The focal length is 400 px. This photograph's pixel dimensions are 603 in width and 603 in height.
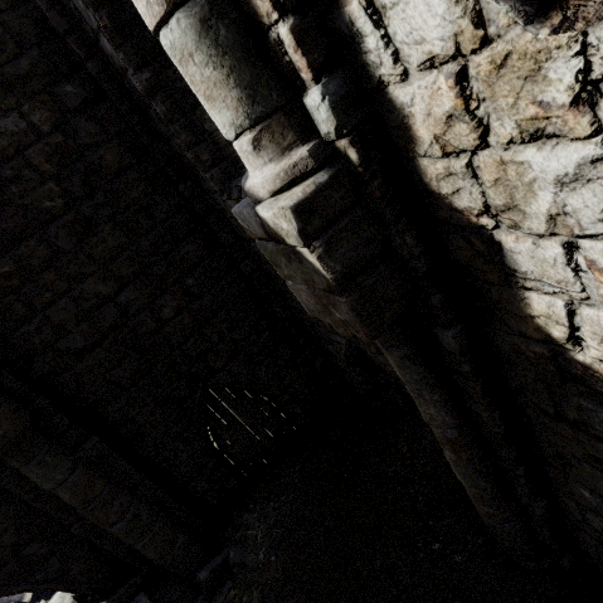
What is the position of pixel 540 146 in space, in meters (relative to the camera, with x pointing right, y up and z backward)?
(1.04, 0.67, -1.72)

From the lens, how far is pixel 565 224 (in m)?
1.91

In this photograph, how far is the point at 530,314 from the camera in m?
2.59

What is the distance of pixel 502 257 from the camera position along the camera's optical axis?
2408 millimetres

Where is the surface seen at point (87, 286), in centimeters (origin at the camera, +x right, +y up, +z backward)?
(-341, 26, -642)

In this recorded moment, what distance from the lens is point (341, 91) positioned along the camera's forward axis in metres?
2.21

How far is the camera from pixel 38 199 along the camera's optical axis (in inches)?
231

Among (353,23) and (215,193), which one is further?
(215,193)

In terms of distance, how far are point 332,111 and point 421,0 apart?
2.27ft

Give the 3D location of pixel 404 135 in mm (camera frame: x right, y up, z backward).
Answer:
(594, 962, -2285)

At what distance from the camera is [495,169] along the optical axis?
198 centimetres

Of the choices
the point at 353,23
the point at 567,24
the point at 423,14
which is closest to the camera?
the point at 567,24

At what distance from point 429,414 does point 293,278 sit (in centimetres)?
205

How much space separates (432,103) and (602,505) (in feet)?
12.6

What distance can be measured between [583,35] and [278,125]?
1.59 metres

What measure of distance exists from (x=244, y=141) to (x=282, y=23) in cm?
73

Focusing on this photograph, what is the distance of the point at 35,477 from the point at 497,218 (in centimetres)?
720

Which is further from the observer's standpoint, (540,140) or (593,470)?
(593,470)

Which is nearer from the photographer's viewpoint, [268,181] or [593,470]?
[268,181]

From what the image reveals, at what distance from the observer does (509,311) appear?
274 cm

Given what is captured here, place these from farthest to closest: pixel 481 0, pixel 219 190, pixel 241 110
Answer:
pixel 219 190 > pixel 241 110 > pixel 481 0

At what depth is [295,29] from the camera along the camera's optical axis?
6.73 ft

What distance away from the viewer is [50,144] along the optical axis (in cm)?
578
